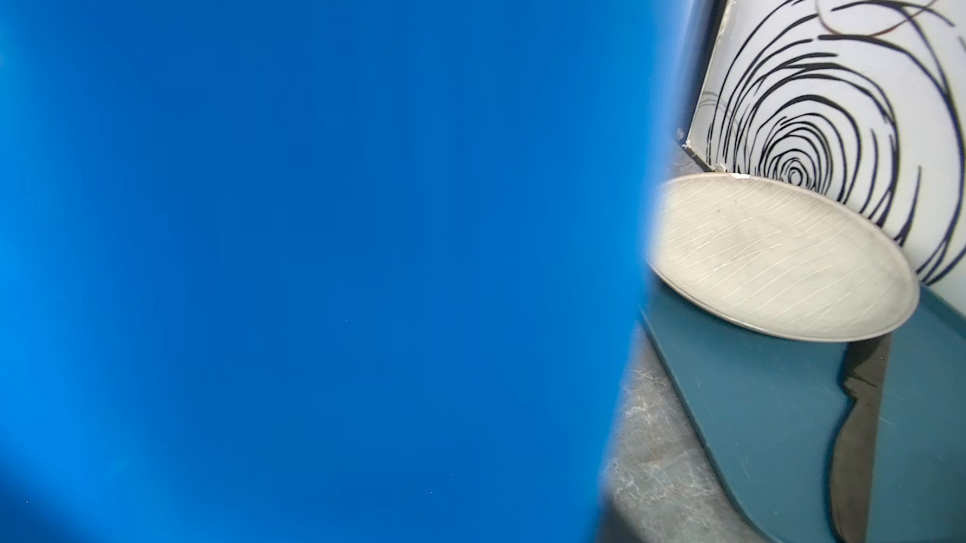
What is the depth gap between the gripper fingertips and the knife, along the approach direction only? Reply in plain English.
Estimated 5.2 inches.
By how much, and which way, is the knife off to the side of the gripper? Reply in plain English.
Probably 11.7 inches to the right.
